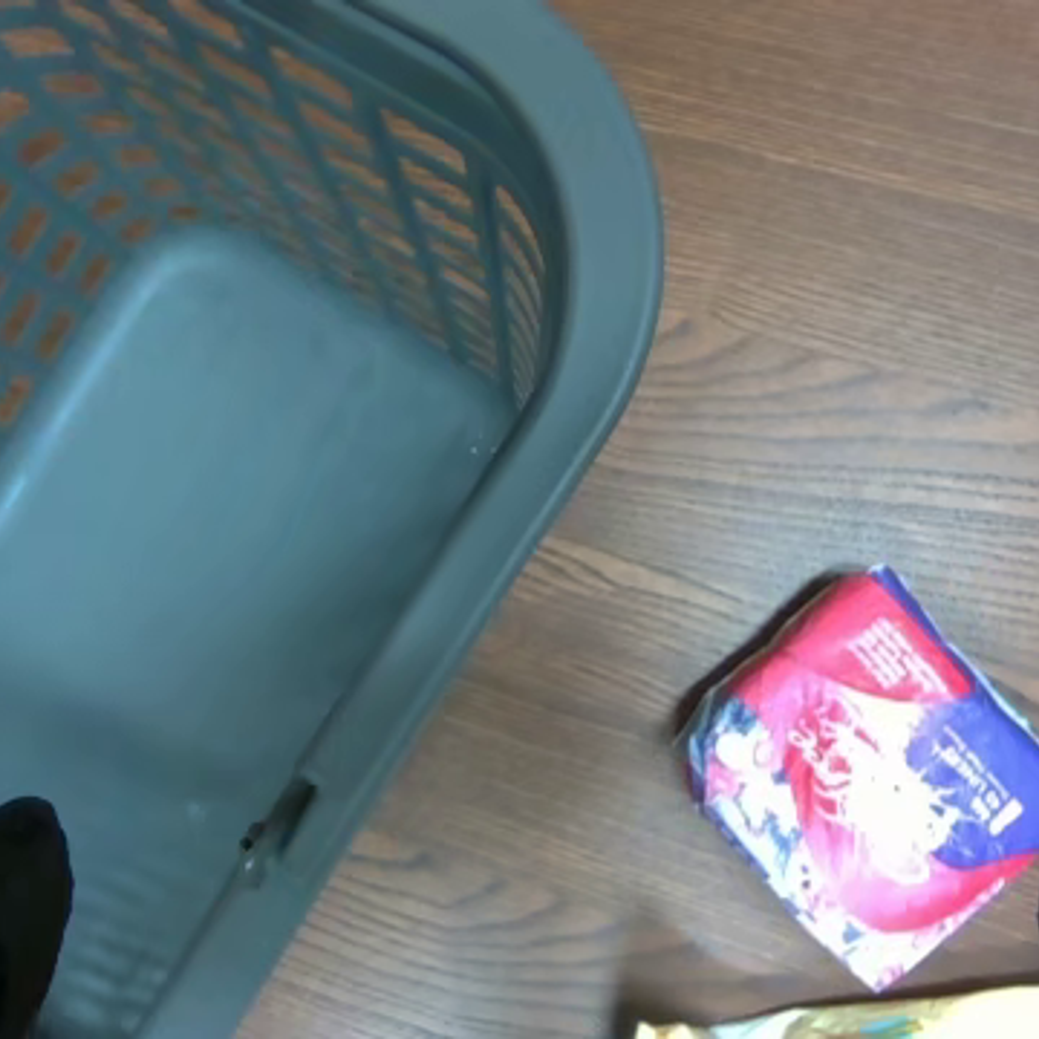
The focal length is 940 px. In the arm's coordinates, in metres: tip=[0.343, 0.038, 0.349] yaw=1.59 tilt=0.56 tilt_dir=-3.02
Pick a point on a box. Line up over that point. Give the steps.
Box: pixel (881, 777)
Spot straight below the gripper: (585, 670)
Offset right in the picture ≈ 0.120 m
Offset up in the picture ≈ -0.038 m
Picture right, in the arm's axes = (cos(yaw), sin(yaw)) = (cos(1.59), sin(1.59)) = (-0.019, 1.000)
Picture up, in the arm's axes = (-sin(yaw), cos(yaw)) = (-1.000, -0.019)
Move = offset right × picture right + offset up × picture up = 0.120 × (-0.019, 1.000) + (-0.038) × (-1.000, -0.019) = (0.036, 0.121) m
New position = tip + move = (0.343, 0.038) + (0.036, 0.121) = (0.379, 0.159) m
Length of the move = √(0.036² + 0.121²) = 0.126 m
Lined up before moving (within 0.02 m)? 0.126 ≥ 0.02, so no
